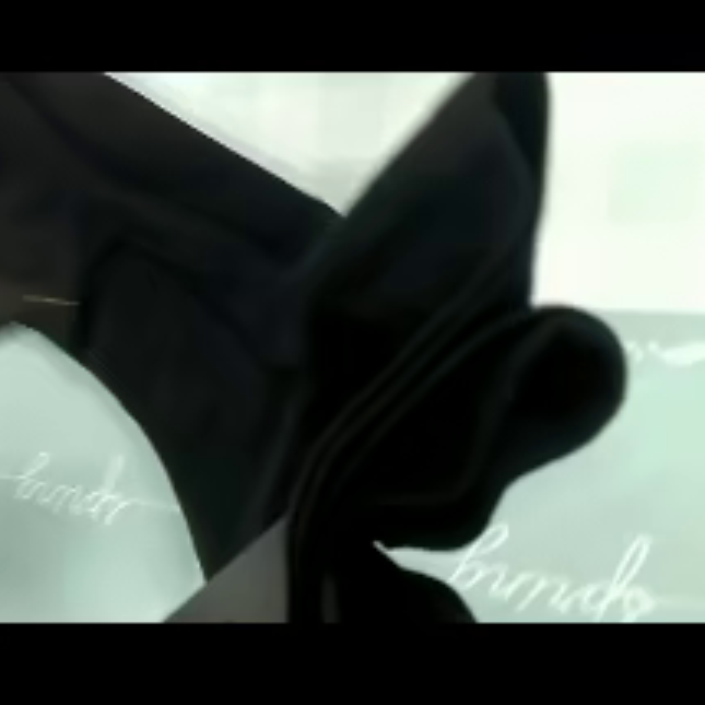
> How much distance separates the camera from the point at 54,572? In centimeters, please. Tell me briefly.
The z-distance from the camera to the point at 54,572 is 50.2 cm.
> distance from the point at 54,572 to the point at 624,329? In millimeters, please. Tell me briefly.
The straight-line distance between the point at 54,572 and the point at 624,329 is 396 mm.
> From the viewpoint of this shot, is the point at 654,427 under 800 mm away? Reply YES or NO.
YES
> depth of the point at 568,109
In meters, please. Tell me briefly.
The point at 568,109 lies at roughly 0.387 m from the camera.
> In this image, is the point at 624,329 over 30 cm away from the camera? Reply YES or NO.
YES
